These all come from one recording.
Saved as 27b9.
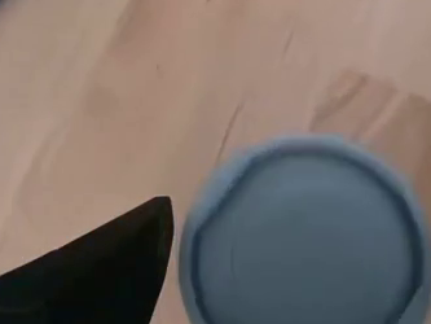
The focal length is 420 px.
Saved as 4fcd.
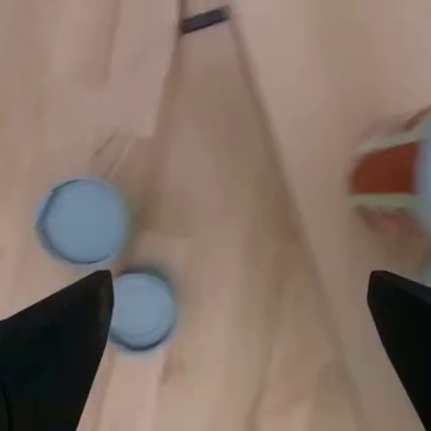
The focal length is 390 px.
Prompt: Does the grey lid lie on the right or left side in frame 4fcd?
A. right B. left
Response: B.

